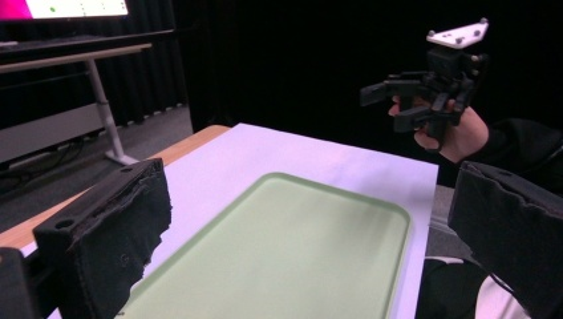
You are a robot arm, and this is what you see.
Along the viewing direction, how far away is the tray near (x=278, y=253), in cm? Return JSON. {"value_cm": 39.4}
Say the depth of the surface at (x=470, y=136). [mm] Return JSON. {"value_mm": 405}
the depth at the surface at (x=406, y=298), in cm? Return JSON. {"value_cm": 32.9}
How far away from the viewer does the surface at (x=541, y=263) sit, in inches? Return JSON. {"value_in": 2.5}
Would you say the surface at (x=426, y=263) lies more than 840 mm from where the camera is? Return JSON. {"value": false}
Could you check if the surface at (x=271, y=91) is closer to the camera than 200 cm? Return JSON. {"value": true}
